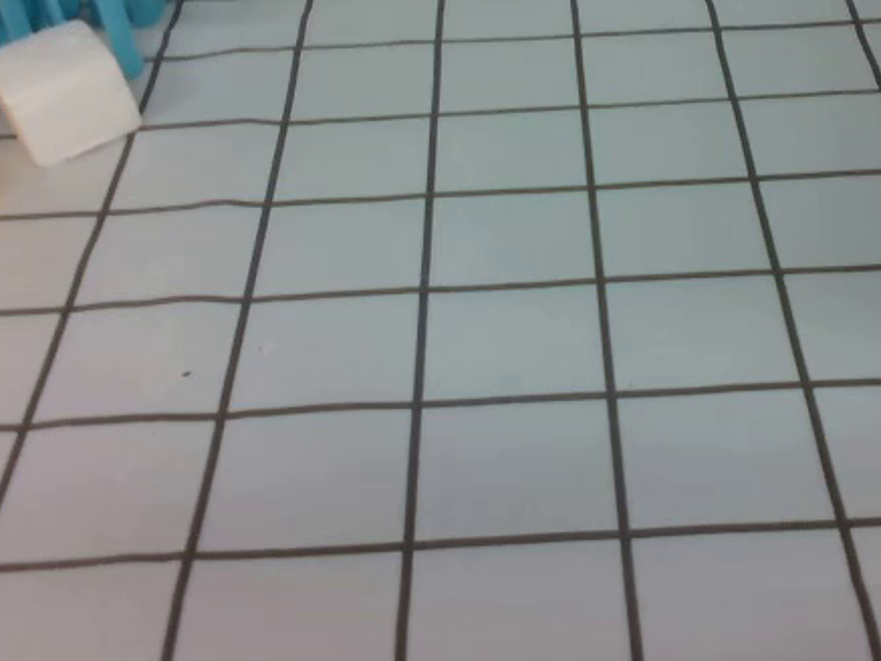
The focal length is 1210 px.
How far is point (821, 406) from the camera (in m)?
0.29
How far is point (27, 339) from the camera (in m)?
0.31
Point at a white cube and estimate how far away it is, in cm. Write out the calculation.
Pixel: (59, 85)
Opposite edges: (33, 35), (89, 147)
Size in pixels = √((89 − 33)² + (147 − 35)²) = 125 px
True size ≈ 3.6 cm
Depth = focal length × true size / size in pixels = 1210 × 3.6 / 125 = 34.8 cm
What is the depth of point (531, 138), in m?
0.37
